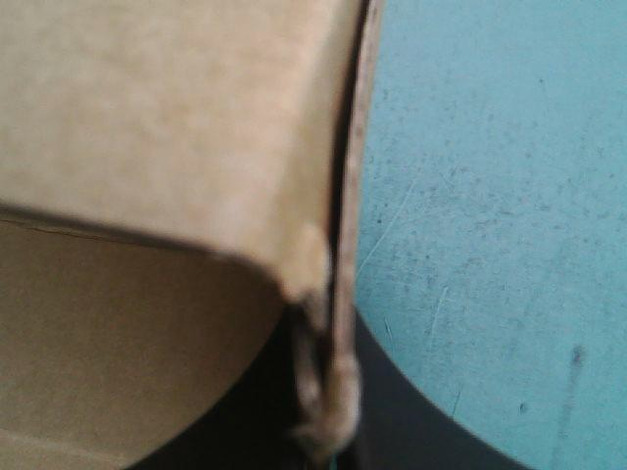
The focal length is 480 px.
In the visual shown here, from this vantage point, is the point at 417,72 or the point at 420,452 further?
the point at 417,72

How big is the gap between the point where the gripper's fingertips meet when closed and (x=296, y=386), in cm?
4.0

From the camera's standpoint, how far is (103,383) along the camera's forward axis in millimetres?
212

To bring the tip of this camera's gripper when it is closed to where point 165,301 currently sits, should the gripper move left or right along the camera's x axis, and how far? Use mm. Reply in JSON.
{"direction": "left", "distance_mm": 66}

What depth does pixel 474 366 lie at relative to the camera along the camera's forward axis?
0.249m

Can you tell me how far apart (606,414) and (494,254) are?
95mm

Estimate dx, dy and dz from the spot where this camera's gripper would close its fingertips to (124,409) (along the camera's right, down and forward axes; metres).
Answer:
(-0.082, 0.053, 0.088)

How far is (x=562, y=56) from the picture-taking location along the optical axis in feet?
0.885

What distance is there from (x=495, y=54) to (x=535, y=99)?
0.109 feet

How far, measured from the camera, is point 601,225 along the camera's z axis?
0.839 feet

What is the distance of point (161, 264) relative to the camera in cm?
21.5

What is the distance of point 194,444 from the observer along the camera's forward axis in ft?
0.214

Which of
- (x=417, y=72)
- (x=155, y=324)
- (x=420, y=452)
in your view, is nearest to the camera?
(x=420, y=452)

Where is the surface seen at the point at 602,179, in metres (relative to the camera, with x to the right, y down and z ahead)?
(0.154, -0.017, 0.259)

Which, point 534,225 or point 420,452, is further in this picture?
point 534,225

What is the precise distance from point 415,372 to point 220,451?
0.671ft

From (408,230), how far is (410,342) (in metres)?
0.058

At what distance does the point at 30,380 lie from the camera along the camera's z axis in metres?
0.214

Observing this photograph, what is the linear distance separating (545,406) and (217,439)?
0.755 feet

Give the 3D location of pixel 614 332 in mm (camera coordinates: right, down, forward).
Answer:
(153, 61, 248)

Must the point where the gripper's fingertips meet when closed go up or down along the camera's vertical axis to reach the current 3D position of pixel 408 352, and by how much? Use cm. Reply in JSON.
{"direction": "down", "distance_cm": 4.0}

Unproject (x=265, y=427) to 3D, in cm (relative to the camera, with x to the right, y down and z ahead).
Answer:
(-0.7, 3.1, 7.0)

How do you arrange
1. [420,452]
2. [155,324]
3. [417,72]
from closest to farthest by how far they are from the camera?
[420,452], [155,324], [417,72]

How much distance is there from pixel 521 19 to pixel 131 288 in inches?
9.83

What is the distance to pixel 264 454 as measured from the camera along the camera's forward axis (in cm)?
6.2

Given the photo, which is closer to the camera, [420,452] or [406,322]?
[420,452]

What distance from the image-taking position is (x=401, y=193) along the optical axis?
0.862 feet
